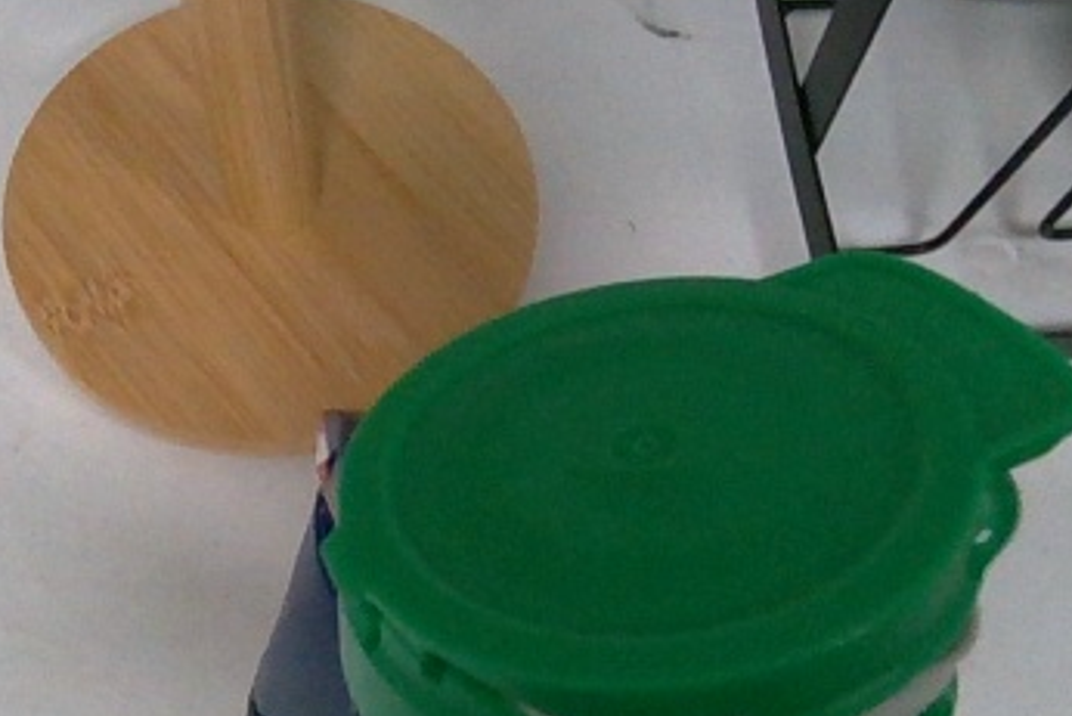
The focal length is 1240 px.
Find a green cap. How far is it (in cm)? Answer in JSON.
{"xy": [707, 509], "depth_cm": 6.0}
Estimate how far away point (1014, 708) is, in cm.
26.4
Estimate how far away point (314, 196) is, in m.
0.283
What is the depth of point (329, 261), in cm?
28.5
